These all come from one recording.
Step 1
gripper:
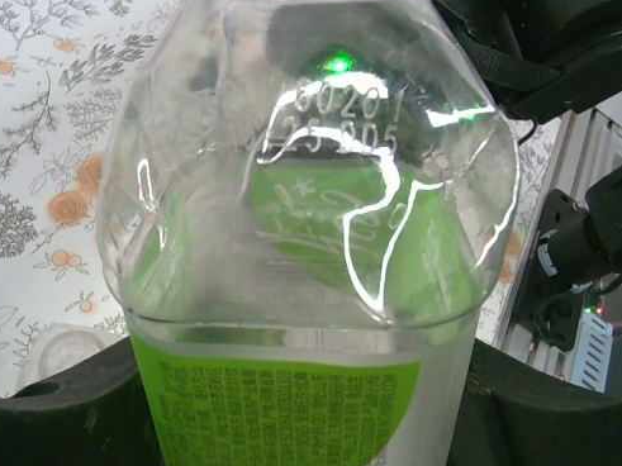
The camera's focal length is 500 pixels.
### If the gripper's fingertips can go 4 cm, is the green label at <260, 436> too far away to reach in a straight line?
Yes.

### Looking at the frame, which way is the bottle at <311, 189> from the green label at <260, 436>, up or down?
up

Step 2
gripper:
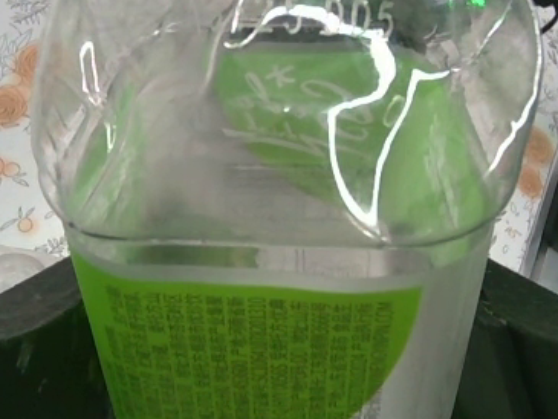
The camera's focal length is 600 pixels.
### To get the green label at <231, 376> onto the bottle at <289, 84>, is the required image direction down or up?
up

